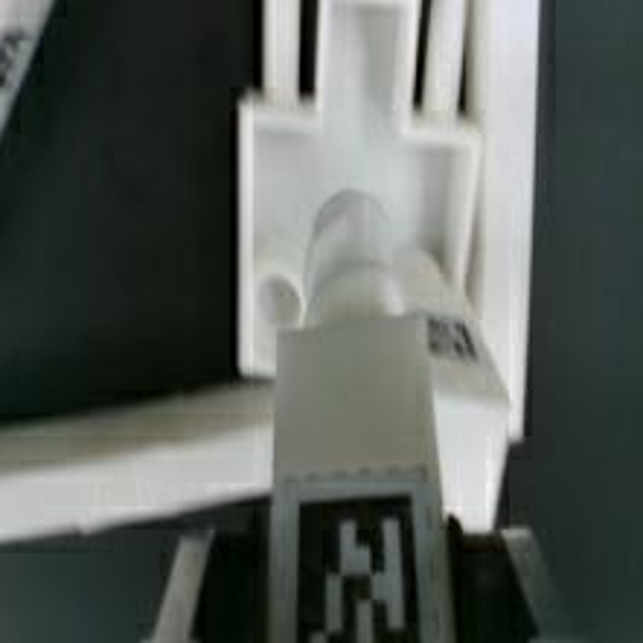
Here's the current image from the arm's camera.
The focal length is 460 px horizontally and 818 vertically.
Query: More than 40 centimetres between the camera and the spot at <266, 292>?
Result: Nope
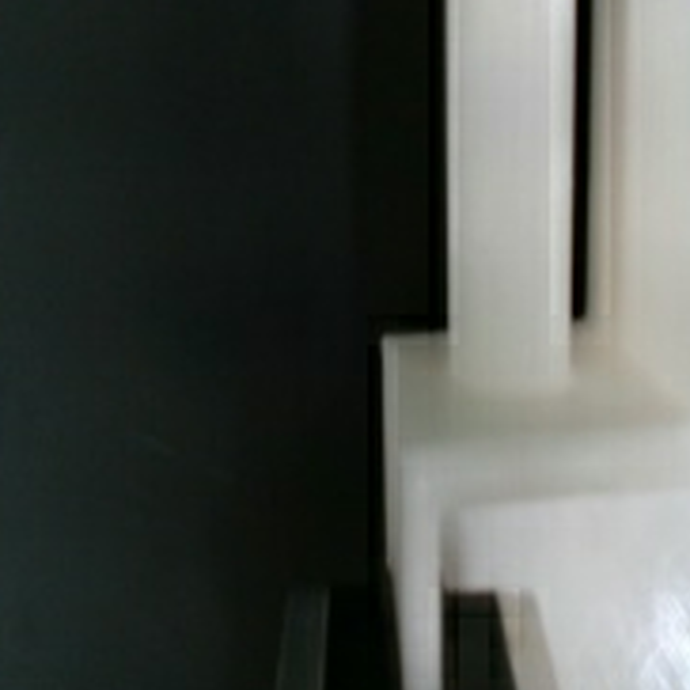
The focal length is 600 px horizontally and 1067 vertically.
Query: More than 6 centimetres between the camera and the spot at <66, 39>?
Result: Yep
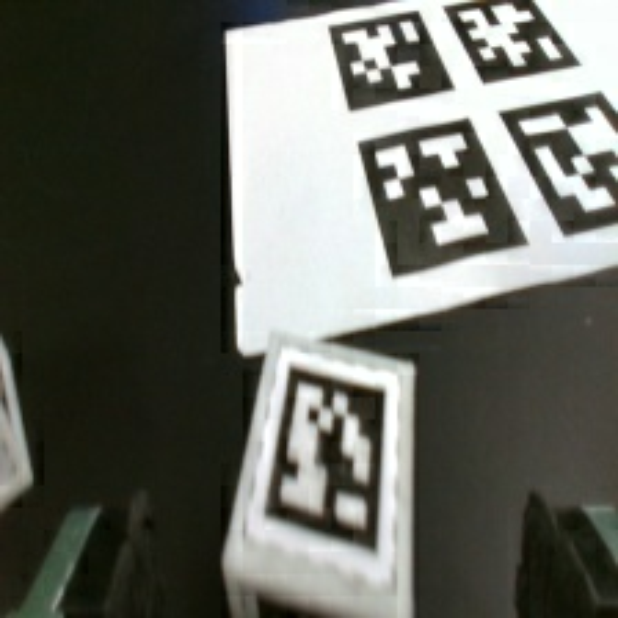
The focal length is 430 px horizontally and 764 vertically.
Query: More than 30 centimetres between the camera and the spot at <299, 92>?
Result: Nope
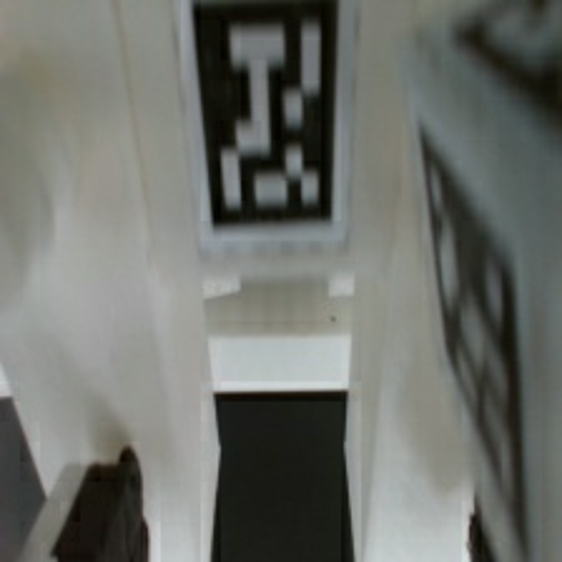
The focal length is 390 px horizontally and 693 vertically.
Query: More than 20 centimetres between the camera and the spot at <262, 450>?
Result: Yep
